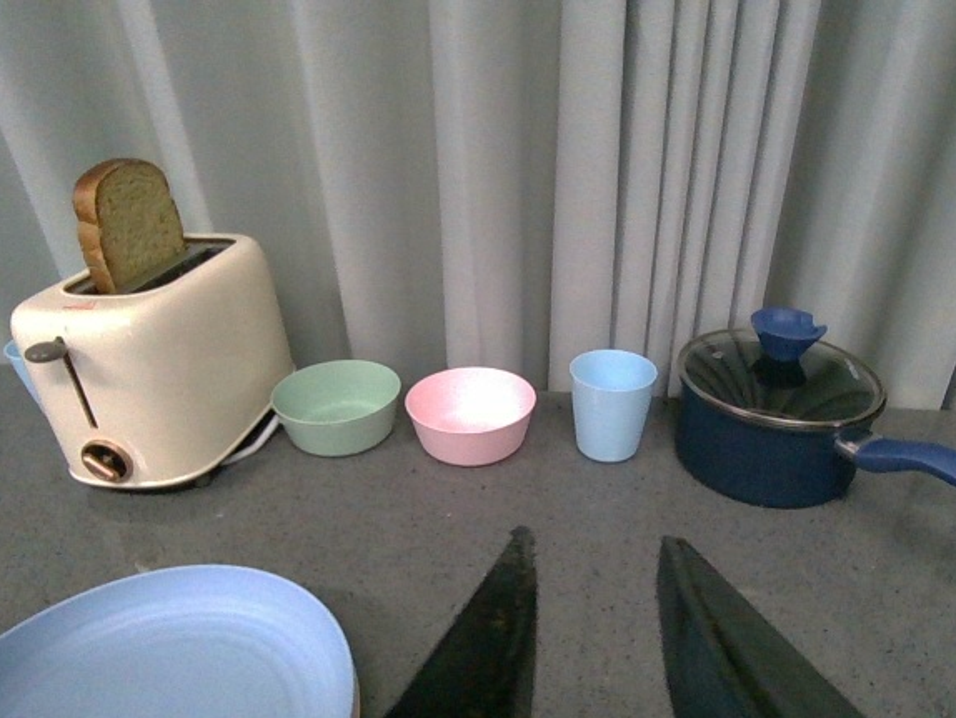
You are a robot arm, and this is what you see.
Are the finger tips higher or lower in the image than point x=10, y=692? higher
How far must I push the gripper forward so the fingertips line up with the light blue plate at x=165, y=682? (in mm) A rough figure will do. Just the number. 171
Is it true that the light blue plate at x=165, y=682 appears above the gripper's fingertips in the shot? no
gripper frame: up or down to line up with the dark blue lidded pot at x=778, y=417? down
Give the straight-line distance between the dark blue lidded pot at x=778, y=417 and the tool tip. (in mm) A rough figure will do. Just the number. 440
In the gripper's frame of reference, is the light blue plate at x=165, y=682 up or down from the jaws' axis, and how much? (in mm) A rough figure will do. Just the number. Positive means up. -256
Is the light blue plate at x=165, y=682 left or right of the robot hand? left
